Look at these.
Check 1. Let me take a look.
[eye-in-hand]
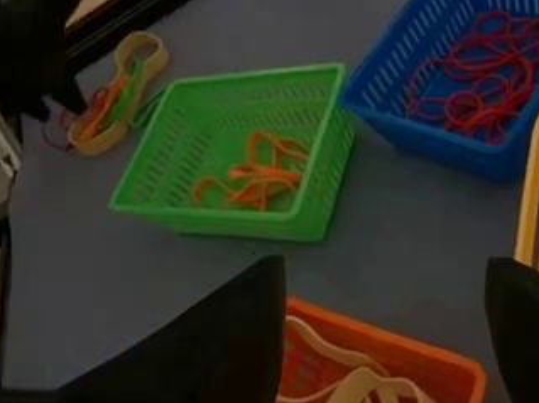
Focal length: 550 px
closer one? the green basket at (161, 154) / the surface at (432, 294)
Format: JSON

{"result": "surface at (432, 294)"}

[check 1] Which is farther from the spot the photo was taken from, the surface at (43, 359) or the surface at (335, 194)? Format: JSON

{"result": "surface at (43, 359)"}

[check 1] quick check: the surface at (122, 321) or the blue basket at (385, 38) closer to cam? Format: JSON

{"result": "blue basket at (385, 38)"}

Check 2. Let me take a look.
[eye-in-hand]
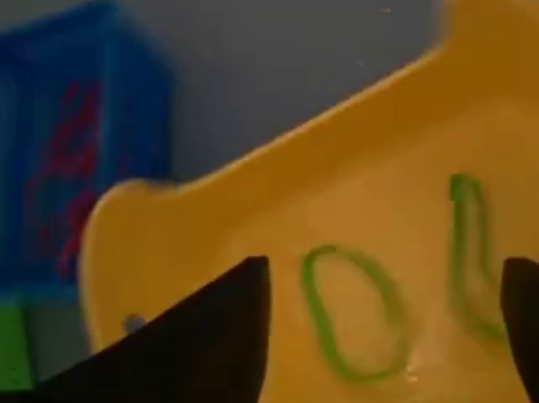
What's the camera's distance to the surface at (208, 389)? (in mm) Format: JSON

{"result_mm": 71}

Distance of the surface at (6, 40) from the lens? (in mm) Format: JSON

{"result_mm": 331}

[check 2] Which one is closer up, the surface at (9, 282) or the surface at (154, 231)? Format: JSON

{"result": "surface at (154, 231)"}

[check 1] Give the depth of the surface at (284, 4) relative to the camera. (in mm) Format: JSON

{"result_mm": 507}

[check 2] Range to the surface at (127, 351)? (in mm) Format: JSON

{"result_mm": 69}

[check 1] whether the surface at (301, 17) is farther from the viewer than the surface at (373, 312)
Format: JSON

{"result": true}

